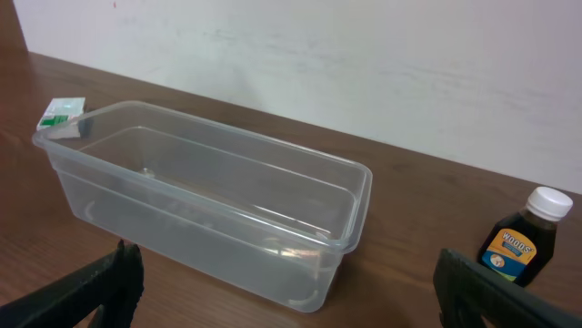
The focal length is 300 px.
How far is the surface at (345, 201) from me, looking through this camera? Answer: 32.9 cm from the camera.
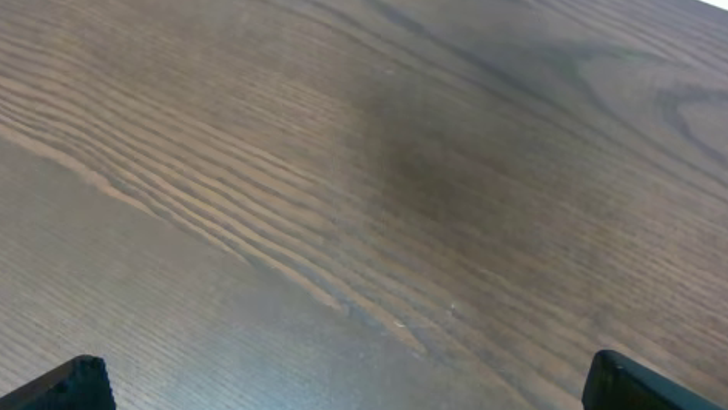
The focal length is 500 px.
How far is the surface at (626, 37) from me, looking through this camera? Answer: 41.9 cm from the camera.
